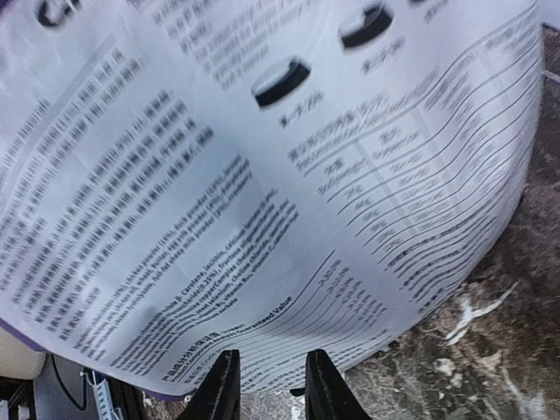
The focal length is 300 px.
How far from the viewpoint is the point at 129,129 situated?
71 mm

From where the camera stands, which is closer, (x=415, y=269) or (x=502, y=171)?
(x=502, y=171)

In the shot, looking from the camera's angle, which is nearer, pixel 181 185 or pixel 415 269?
pixel 181 185

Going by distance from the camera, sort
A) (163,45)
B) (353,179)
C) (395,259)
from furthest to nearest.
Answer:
(395,259), (353,179), (163,45)

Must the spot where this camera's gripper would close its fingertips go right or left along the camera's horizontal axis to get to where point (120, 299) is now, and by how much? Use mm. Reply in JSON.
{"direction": "left", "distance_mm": 51}

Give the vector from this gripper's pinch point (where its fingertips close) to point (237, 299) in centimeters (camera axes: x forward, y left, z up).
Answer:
(1.4, 1.3, 1.9)

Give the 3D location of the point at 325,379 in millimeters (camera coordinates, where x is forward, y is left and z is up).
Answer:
(72, -14, -46)

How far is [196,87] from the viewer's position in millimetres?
71

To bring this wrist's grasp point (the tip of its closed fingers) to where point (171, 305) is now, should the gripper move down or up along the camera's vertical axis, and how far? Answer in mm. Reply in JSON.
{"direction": "up", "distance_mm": 18}

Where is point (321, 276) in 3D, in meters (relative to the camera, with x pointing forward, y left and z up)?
(0.113, -0.019, -0.025)

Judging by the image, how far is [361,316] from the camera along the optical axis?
132 mm

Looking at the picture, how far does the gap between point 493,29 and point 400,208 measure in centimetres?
7.1

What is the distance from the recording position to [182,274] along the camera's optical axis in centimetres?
9.5

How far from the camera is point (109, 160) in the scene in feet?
0.238

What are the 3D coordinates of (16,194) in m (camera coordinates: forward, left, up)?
(0.063, 0.072, 0.005)

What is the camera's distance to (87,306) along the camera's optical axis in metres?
0.084

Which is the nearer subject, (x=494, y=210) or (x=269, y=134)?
(x=269, y=134)

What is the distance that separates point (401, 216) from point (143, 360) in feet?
0.381

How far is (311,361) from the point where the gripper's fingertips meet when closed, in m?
0.017

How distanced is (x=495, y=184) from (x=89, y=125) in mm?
140

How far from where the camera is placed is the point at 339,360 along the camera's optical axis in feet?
0.509

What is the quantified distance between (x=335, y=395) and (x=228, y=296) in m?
0.054

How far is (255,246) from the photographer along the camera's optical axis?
9.9 centimetres

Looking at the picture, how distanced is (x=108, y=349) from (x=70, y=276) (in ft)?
0.116

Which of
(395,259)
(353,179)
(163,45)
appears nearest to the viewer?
(163,45)

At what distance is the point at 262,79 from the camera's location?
0.072 meters

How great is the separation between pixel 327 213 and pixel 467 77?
0.066 meters
